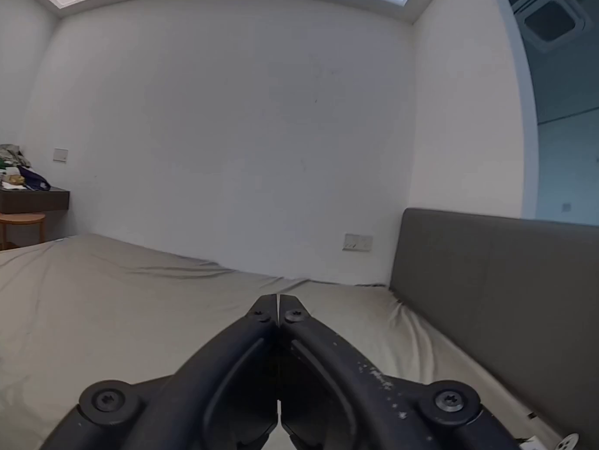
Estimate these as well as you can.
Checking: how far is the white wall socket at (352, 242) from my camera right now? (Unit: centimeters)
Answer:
approx. 137.7 centimetres
